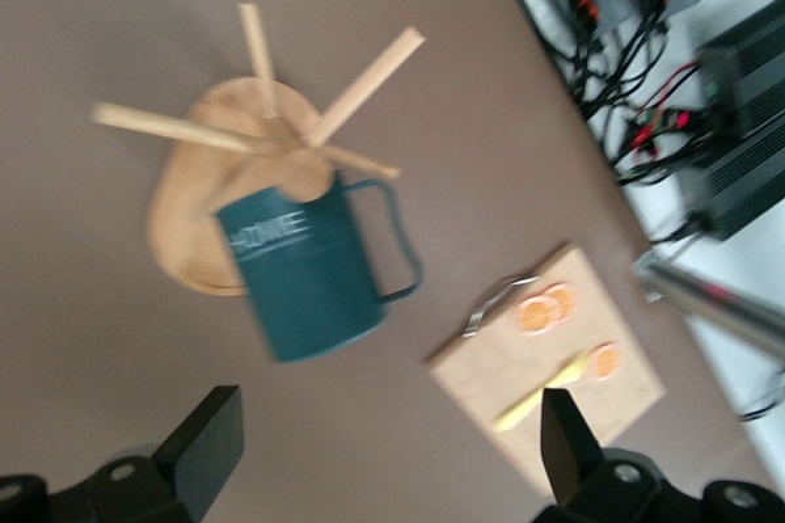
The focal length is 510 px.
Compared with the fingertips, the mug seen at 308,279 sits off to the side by 2.1 inches left.
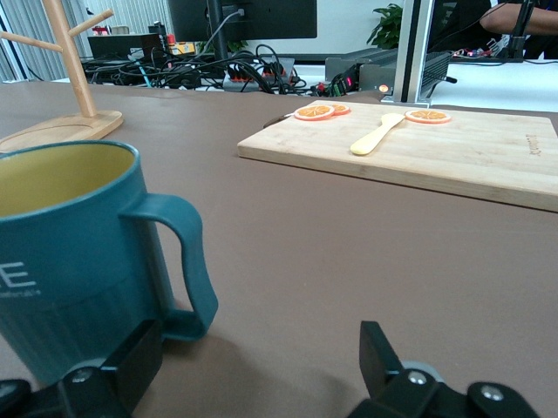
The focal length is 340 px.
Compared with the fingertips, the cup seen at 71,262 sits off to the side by 2.7 inches left.
